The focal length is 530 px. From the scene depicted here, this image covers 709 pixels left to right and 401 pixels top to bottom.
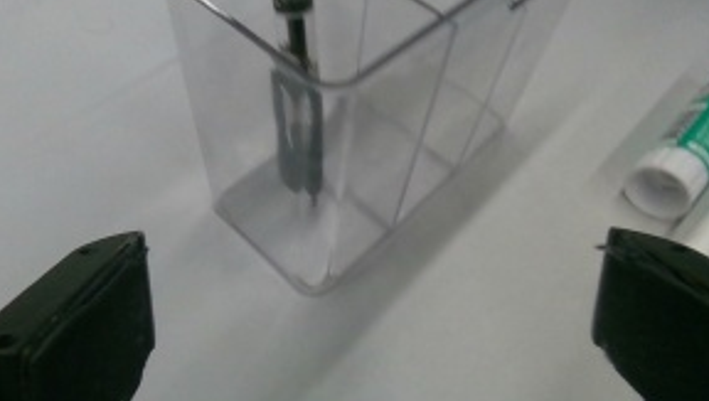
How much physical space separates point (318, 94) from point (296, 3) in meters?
0.05

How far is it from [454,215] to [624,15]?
17.8cm

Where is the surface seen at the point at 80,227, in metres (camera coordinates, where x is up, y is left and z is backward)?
(-0.010, 0.104, -0.194)

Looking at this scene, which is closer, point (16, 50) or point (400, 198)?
point (400, 198)

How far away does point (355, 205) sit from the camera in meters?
0.16

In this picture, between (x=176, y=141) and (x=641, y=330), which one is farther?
(x=176, y=141)

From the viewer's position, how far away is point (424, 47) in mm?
125

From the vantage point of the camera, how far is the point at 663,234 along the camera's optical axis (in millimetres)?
223

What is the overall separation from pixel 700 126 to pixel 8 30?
1.023 feet

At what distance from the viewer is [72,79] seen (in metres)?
0.23

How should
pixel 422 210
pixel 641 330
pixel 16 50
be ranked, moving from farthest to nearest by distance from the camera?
1. pixel 16 50
2. pixel 422 210
3. pixel 641 330

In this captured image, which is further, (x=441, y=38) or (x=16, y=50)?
(x=16, y=50)

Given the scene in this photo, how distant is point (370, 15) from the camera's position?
19.1 centimetres

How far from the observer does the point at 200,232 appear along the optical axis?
0.20m

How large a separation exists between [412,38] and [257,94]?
0.124ft

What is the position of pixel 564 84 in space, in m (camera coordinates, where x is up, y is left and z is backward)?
(0.056, -0.102, -0.270)

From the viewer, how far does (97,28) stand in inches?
10.10

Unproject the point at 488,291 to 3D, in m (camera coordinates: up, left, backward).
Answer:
(-0.034, -0.049, -0.198)

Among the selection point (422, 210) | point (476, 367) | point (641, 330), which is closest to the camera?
point (641, 330)

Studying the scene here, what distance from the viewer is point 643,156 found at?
0.23 m

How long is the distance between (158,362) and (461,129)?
0.425 ft

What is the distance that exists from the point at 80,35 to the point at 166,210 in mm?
115

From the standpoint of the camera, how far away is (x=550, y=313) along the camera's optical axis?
195 mm
